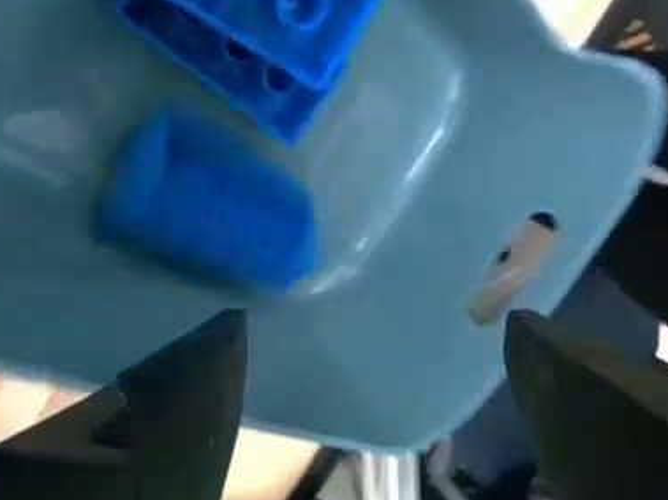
Estimate the distance from the camera to the smooth teal bin @ (524, 124). Answer in centimeters. Round it. Answer in JSON. -> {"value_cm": 21}
So how far away from us is the point at (159, 78) in this picture? Answer in centimeters. Round it. Answer in JSON. -> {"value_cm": 17}
what is distance of the point at (406, 275) to the camera
Answer in centimeters. Round it. Answer in JSON. -> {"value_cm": 23}
how much further back is the point at (610, 43) compared to the point at (22, 289)
Answer in centimeters. Round it. Answer in JSON. -> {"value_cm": 14}
what is the distance from camera to the point at (231, 486) minus the distance to the point at (148, 386)
Answer in centimeters. Round it. Answer in JSON. -> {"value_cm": 20}
Tell me the distance from the camera to the point at (104, 125). Answer in centimeters. Round it. Answer in JSON. -> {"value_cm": 17}
